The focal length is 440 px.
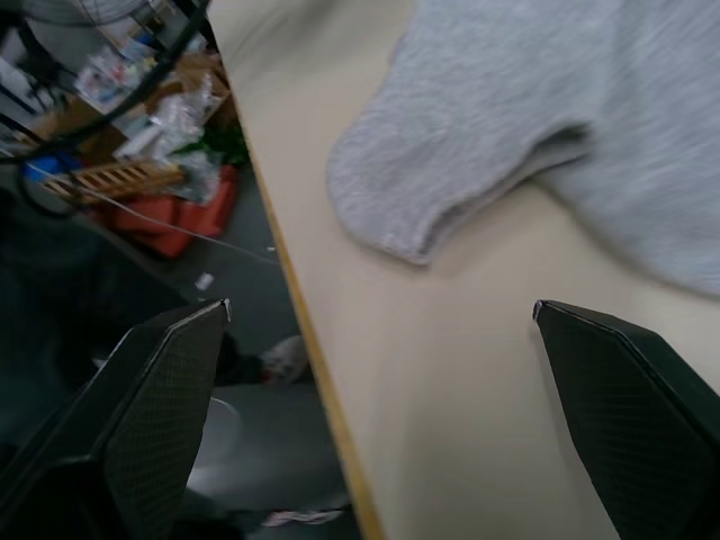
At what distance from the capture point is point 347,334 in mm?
143

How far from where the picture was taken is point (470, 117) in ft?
0.525

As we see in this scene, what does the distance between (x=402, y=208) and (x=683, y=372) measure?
10.1 centimetres

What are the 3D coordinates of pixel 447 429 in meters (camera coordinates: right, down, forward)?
(0.021, 0.040, 0.110)

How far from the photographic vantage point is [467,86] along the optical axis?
172mm

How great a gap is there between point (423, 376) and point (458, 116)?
0.097 metres

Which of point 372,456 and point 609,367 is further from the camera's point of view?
point 372,456

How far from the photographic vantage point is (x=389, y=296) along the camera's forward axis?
141mm

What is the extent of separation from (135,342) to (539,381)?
0.290 feet

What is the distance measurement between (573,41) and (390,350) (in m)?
0.130

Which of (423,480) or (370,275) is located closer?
(423,480)

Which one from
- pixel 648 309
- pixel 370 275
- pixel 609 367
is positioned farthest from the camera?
pixel 370 275

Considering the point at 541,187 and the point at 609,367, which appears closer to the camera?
the point at 609,367

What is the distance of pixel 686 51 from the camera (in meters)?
0.131

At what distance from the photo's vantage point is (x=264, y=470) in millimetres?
304

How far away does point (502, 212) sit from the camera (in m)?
0.136

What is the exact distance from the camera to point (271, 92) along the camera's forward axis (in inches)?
11.78

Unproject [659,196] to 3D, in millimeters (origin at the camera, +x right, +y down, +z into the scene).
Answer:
(77, -19, 114)

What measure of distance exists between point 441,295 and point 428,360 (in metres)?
0.021

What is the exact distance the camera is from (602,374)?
0.076 m

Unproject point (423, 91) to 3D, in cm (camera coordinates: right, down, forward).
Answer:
(2.5, -7.3, 18.2)

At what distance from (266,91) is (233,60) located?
3.98 inches

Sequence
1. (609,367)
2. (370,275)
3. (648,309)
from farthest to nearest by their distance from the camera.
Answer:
(370,275)
(648,309)
(609,367)
